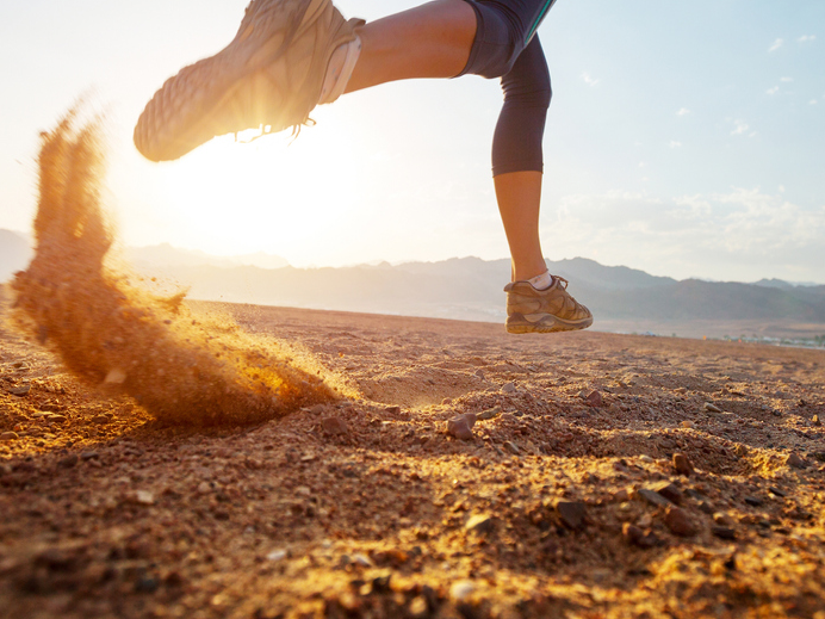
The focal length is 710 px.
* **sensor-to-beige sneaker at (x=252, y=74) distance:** 80.0 cm
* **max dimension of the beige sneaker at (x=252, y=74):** 27.3 cm
